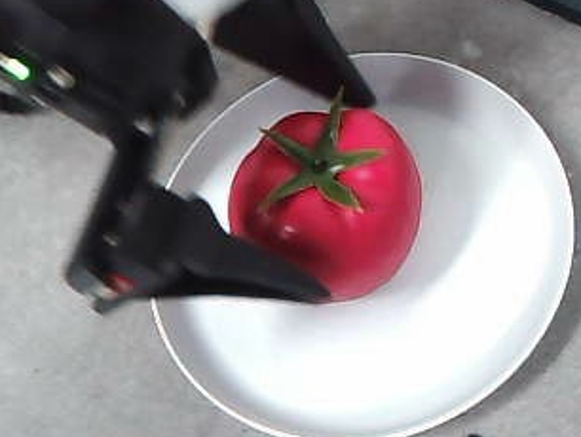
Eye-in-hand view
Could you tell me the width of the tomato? 7.4 cm
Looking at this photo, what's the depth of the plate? 35.1 cm
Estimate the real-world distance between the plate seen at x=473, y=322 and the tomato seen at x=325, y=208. 8.3 cm
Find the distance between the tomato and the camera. 32.4 cm
